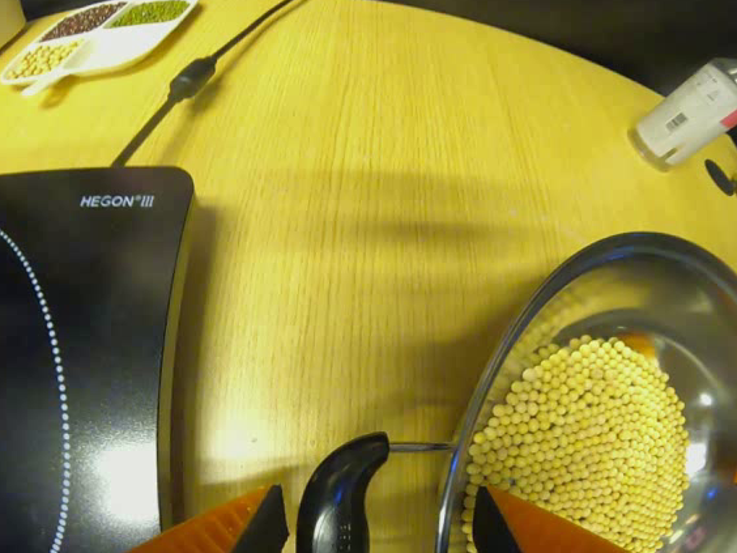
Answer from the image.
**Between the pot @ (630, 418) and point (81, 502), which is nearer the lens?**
point (81, 502)

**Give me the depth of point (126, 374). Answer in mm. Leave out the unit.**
122

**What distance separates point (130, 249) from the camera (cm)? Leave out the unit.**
14.0

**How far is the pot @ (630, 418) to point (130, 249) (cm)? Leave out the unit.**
26.0

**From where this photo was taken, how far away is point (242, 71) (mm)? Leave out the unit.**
251

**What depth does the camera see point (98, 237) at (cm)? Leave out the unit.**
13.8

